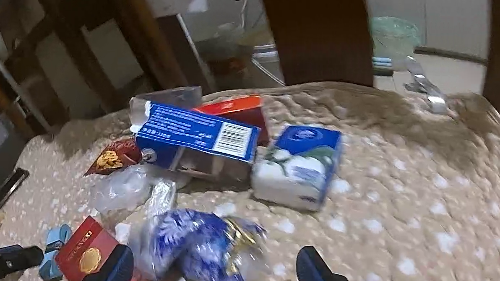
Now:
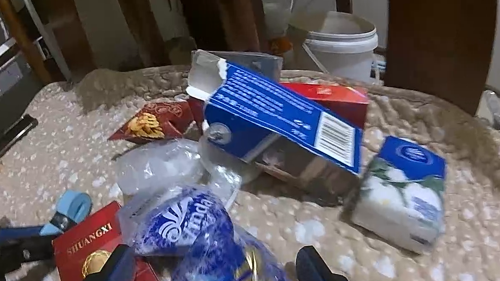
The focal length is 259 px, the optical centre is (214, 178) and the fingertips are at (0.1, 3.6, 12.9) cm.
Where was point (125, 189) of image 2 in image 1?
[99, 209]
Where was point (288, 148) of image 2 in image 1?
[195, 155]
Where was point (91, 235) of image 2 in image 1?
[79, 242]
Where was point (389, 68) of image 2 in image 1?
[286, 71]
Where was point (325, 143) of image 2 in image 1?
[222, 145]
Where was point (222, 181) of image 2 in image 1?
[162, 189]
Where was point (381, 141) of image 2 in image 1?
[283, 132]
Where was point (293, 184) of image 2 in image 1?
[211, 180]
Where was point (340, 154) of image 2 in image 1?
[234, 150]
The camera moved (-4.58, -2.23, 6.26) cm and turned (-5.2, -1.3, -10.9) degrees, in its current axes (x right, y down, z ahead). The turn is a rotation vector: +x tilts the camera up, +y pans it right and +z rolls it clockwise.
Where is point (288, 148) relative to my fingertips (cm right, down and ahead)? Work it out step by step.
Match in image 1: (195, 155)
Lens distortion: small
Without the rotation = (195, 155) rotated by (5.2, 1.3, 10.9) degrees = (208, 129)
Disparity in x = 208 - 288 = -80 px
Pixels from centre = 208 - 214 = -6 px
Depth = (focal length · move right - pixels from centre · move ahead) / disparity = (259 · (-4.58) - (-6) · 6.26) / (-80) = (-1186.22 - (-37.56)) / (-80) = -1148.66 / (-80) = 14.4 cm
Right of the camera ≈ 4.3 cm
Down from the camera ≈ -1.7 cm
Offset = (right, down, depth) - fingertips = (4.3, -1.7, 14.4) - (0.1, 3.6, 12.9) = (4.2, -5.3, 1.5) cm
Between the fingers? no
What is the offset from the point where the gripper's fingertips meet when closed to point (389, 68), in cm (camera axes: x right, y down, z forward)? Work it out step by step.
Match in image 1: (286, 71)
Lens distortion: too large to triangulate
Estimated depth ≈ 15.9 cm
Right of the camera ≈ 14.1 cm
Down from the camera ≈ -8.8 cm
Offset = (right, down, depth) - fingertips = (14.1, -8.8, 15.9) - (0.1, 3.6, 12.9) = (14.0, -12.4, 3.0) cm
Between the fingers? no
